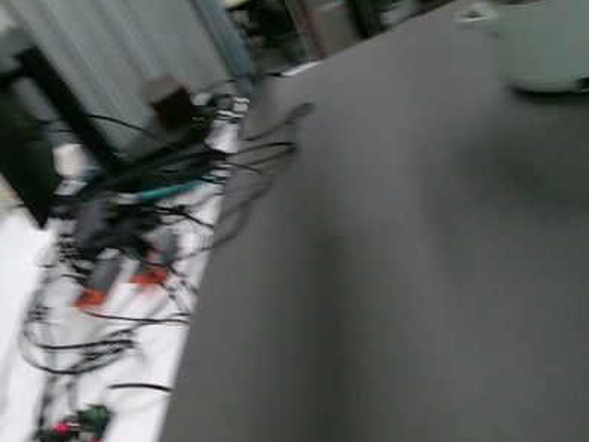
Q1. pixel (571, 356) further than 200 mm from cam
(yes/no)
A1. Yes

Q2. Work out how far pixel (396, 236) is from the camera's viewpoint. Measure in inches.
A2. 26 in

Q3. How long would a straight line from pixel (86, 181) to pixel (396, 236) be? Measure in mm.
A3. 712 mm

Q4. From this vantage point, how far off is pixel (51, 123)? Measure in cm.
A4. 104 cm

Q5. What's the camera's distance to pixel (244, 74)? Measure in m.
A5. 1.44 m

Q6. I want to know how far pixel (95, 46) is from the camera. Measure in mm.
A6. 2496 mm

